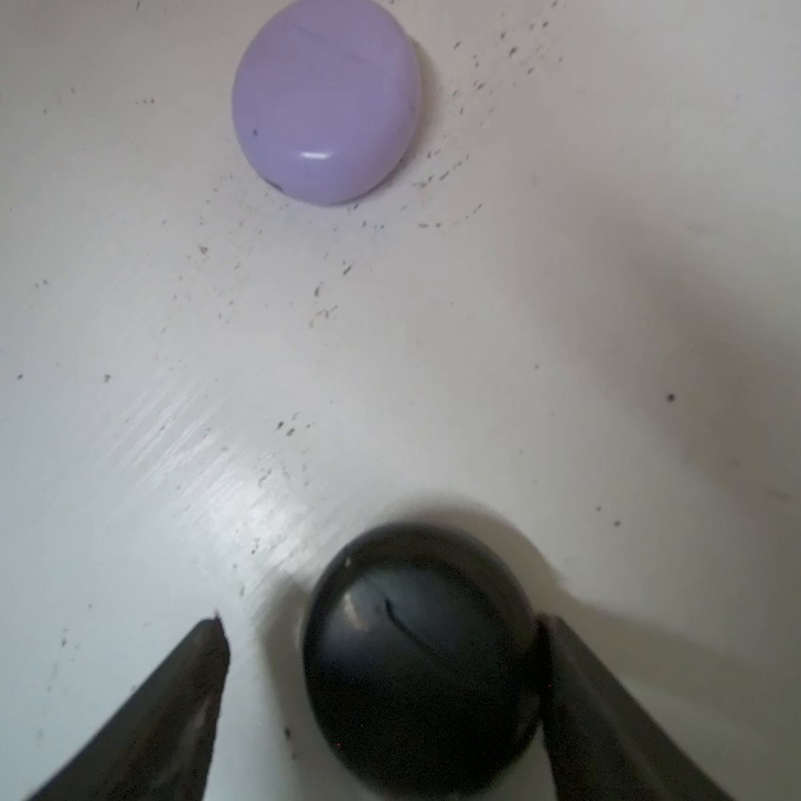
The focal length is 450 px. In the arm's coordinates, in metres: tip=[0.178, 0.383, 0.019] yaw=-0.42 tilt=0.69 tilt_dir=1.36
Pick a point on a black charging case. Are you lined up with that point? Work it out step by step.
Black charging case: pixel (418, 666)
Going straight down, the gripper lands at: (373, 645)
Offset right in the image ≈ 0.010 m
Offset up in the image ≈ -0.001 m
Image right, in the arm's axes = (cos(yaw), sin(yaw)) = (cos(-0.42), sin(-0.42)) = (0.913, -0.408)
Image up, in the arm's axes = (-sin(yaw), cos(yaw)) = (0.408, 0.913)
Move = offset right × image right + offset up × image up = 0.010 × (0.913, -0.408) + (-0.001) × (0.408, 0.913) = (0.009, -0.005) m
Target = tip + move = (0.178, 0.383) + (0.009, -0.005) = (0.187, 0.378) m
Distance to move = √(0.009² + (-0.005)²) = 0.010 m
Lined up (within 0.02 m)? 0.010 < 0.02, so yes
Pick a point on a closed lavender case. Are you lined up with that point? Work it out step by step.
Closed lavender case: pixel (326, 97)
Going straight down, the gripper lands at: (373, 645)
Offset right in the image ≈ -0.008 m
Offset up in the image ≈ 0.117 m
Image right, in the arm's axes = (cos(yaw), sin(yaw)) = (cos(-0.42), sin(-0.42)) = (0.913, -0.408)
Image up, in the arm's axes = (-sin(yaw), cos(yaw)) = (0.408, 0.913)
Move = offset right × image right + offset up × image up = -0.008 × (0.913, -0.408) + 0.117 × (0.408, 0.913) = (0.040, 0.110) m
Target = tip + move = (0.178, 0.383) + (0.040, 0.110) = (0.218, 0.493) m
Distance to move = √(0.040² + 0.110²) = 0.117 m
Lined up (within 0.02 m)? 0.117 ≥ 0.02, so no
